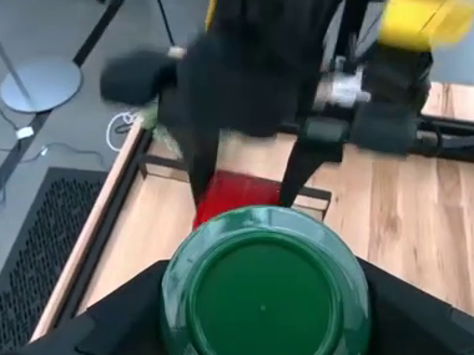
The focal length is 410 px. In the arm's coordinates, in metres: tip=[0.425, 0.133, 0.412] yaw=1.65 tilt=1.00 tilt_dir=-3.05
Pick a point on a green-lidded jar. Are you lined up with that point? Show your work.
Green-lidded jar: pixel (263, 309)
Going straight down, the gripper lands at: (257, 280)
Offset right in the picture ≈ -0.002 m
Offset up in the picture ≈ -0.019 m
Picture right, in the arm's axes = (cos(yaw), sin(yaw)) = (cos(1.65), sin(1.65)) = (-0.079, 0.997)
Picture up, in the arm's axes = (-sin(yaw), cos(yaw)) = (-0.997, -0.079)
Move = offset right × picture right + offset up × picture up = -0.002 × (-0.079, 0.997) + (-0.019) × (-0.997, -0.079) = (0.019, 0.000) m
New position = tip + move = (0.425, 0.133) + (0.019, 0.000) = (0.444, 0.133) m
Distance to move = √(0.019² + 0.000²) = 0.019 m
Lined up (within 0.02 m)? 0.019 < 0.02, so yes
